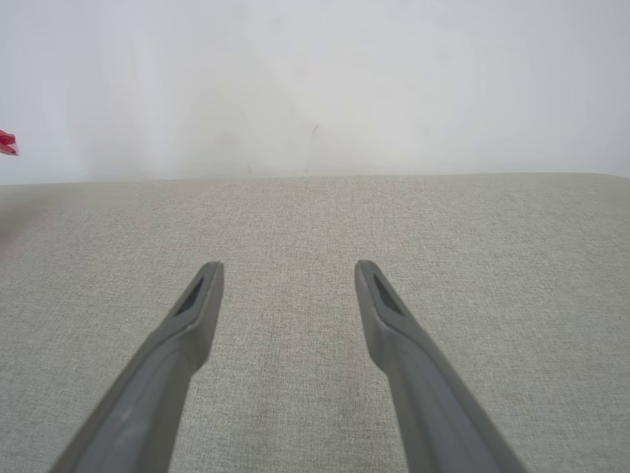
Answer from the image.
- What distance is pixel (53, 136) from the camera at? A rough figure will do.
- 21 inches.
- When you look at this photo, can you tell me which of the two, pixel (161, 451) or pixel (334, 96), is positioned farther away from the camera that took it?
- Pixel (334, 96).
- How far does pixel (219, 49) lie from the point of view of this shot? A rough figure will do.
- 18 inches.
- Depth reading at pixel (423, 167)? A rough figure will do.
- 21 inches.
